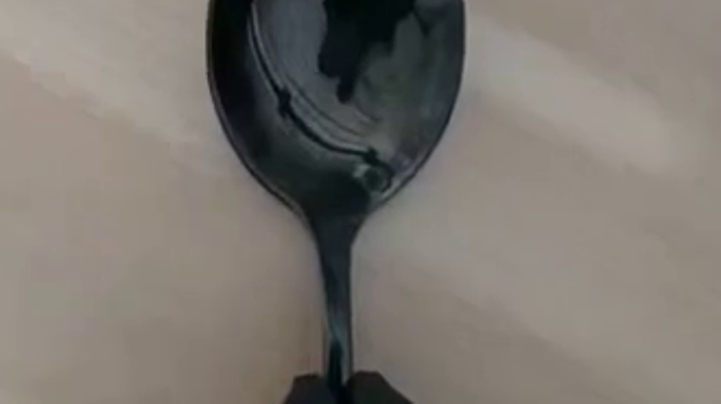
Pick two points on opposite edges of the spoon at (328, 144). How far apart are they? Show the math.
Physical span ≈ 3.0 cm
Edge pixels: (232, 144), (435, 144)
Span in pixels = 435 − 232 = 203 px
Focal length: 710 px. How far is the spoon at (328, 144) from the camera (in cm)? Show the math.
Depth = focal length × physical span / span in pixels = 710 × 3.0 / 203 = 10.5 cm
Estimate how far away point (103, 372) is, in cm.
11.2
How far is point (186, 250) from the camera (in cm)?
11.4
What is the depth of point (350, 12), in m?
0.105
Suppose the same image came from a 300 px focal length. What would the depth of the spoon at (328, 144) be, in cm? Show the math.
Depth = focal length × physical span / span in pixels = 300 × 3.0 / 203 = 4.4 cm
